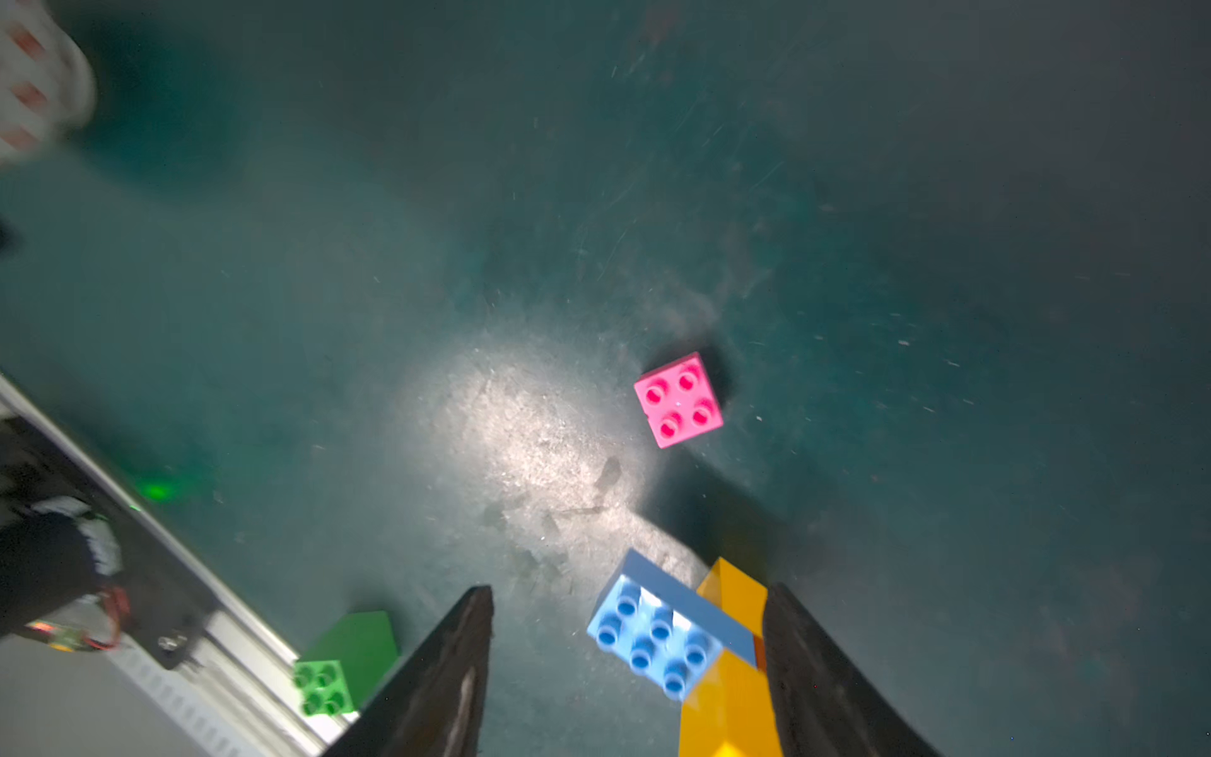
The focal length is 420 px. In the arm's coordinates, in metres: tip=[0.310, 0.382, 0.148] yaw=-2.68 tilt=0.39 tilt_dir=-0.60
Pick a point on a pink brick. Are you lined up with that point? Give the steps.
Pink brick: pixel (675, 392)
Where the gripper would land: (666, 442)
Error right in the image ≈ 0.005 m
Error up in the image ≈ 0.029 m
Image right, in the arm's axes = (cos(yaw), sin(yaw)) = (cos(-2.68), sin(-2.68)) = (-0.895, -0.445)
Image up, in the arm's axes = (-sin(yaw), cos(yaw)) = (0.445, -0.895)
Move = error right * image right + error up * image up = 0.005 * (-0.895, -0.445) + 0.029 * (0.445, -0.895) = (0.008, -0.028) m
Goal = tip + move = (0.310, 0.382) + (0.008, -0.028) = (0.318, 0.354) m
Distance to move = sqrt(0.008^2 + (-0.028)^2) = 0.029 m
Lined up (within 0.02 m)? 0.029 >= 0.02, so no
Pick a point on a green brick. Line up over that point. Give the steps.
Green brick: pixel (342, 668)
Where the gripper would land: (666, 442)
Error right in the image ≈ -0.180 m
Error up in the image ≈ -0.127 m
Image right, in the arm's axes = (cos(yaw), sin(yaw)) = (cos(-2.68), sin(-2.68)) = (-0.895, -0.445)
Image up, in the arm's axes = (-sin(yaw), cos(yaw)) = (0.445, -0.895)
Move = error right * image right + error up * image up = -0.180 * (-0.895, -0.445) + (-0.127) * (0.445, -0.895) = (0.105, 0.194) m
Goal = tip + move = (0.310, 0.382) + (0.105, 0.194) = (0.415, 0.576) m
Distance to move = sqrt(0.105^2 + 0.194^2) = 0.221 m
Lined up already (within 0.02 m)? 0.221 >= 0.02, so no
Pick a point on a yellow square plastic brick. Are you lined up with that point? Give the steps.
Yellow square plastic brick: pixel (729, 727)
Where the gripper would land: (666, 442)
Error right in the image ≈ 0.031 m
Error up in the image ≈ -0.076 m
Image right, in the arm's axes = (cos(yaw), sin(yaw)) = (cos(-2.68), sin(-2.68)) = (-0.895, -0.445)
Image up, in the arm's axes = (-sin(yaw), cos(yaw)) = (0.445, -0.895)
Move = error right * image right + error up * image up = 0.031 * (-0.895, -0.445) + (-0.076) * (0.445, -0.895) = (-0.062, 0.054) m
Goal = tip + move = (0.310, 0.382) + (-0.062, 0.054) = (0.248, 0.436) m
Distance to move = sqrt((-0.062)^2 + 0.054^2) = 0.082 m
Lined up (within 0.02 m)? 0.082 >= 0.02, so no
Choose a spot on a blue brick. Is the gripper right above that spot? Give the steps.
Blue brick: pixel (653, 624)
Where the gripper would land: (666, 442)
Error right in the image ≈ 0.002 m
Error up in the image ≈ -0.052 m
Image right, in the arm's axes = (cos(yaw), sin(yaw)) = (cos(-2.68), sin(-2.68)) = (-0.895, -0.445)
Image up, in the arm's axes = (-sin(yaw), cos(yaw)) = (0.445, -0.895)
Move = error right * image right + error up * image up = 0.002 * (-0.895, -0.445) + (-0.052) * (0.445, -0.895) = (-0.025, 0.046) m
Goal = tip + move = (0.310, 0.382) + (-0.025, 0.046) = (0.285, 0.428) m
Distance to move = sqrt((-0.025)^2 + 0.046^2) = 0.052 m
Lined up (within 0.02 m)? 0.052 >= 0.02, so no
